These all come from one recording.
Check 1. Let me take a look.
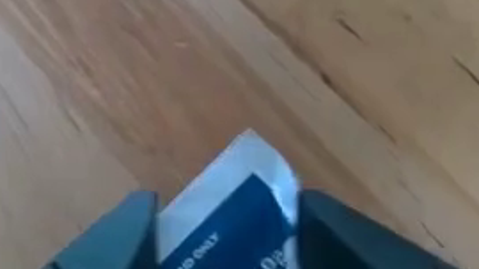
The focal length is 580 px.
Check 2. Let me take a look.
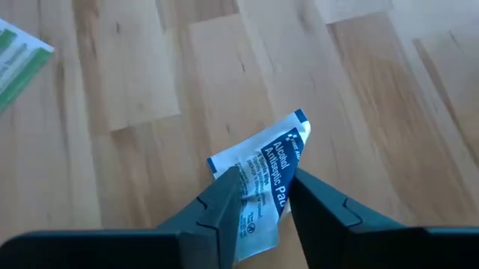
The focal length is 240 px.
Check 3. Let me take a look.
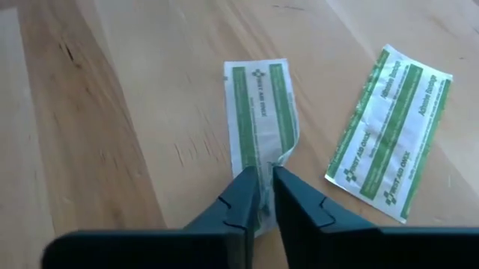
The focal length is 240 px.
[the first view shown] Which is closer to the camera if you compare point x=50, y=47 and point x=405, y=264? Point x=405, y=264.
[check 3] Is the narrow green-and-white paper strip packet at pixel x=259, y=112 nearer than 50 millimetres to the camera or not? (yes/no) No.
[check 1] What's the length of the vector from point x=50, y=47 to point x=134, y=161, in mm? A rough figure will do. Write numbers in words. Twenty-six millimetres.
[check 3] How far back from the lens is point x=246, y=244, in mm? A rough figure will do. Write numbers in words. Sixty millimetres.
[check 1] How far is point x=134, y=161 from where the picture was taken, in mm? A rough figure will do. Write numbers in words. Ninety-five millimetres.
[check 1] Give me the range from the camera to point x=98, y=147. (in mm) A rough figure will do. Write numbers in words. Ninety-five millimetres.
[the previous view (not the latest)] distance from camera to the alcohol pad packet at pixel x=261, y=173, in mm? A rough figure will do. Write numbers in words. Ninety-four millimetres.
